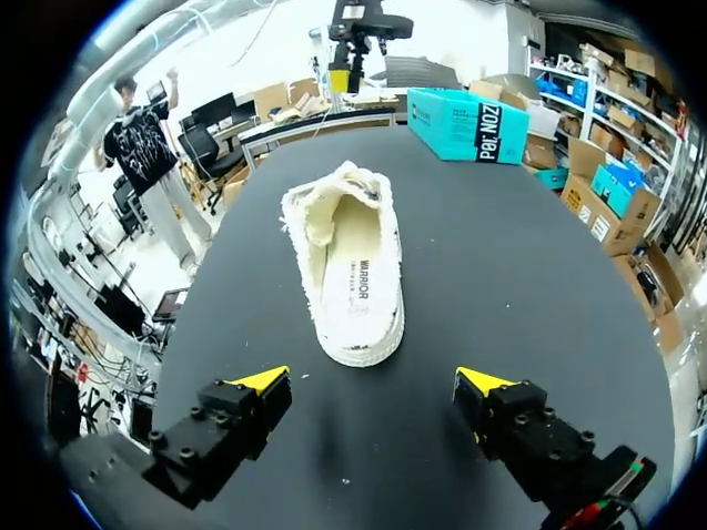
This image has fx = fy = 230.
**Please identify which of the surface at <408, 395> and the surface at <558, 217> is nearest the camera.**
Going with the surface at <408, 395>.

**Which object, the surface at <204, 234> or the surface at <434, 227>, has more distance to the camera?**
The surface at <204, 234>, I'd say.

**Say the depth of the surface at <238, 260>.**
I'd say 313 mm.

